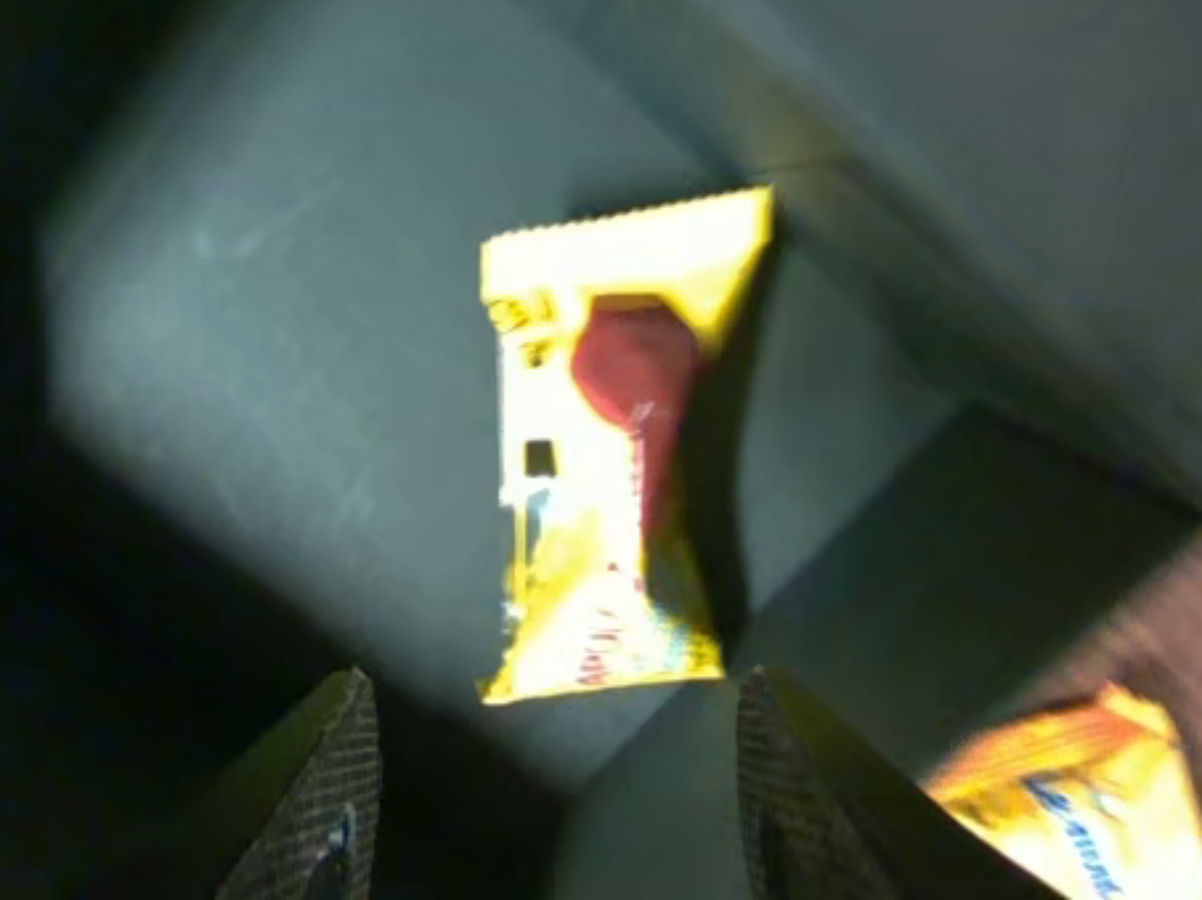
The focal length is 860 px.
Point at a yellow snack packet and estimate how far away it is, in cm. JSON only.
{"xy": [611, 290], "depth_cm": 17.1}
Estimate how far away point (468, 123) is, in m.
0.181
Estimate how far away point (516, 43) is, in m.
0.177
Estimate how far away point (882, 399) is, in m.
0.197
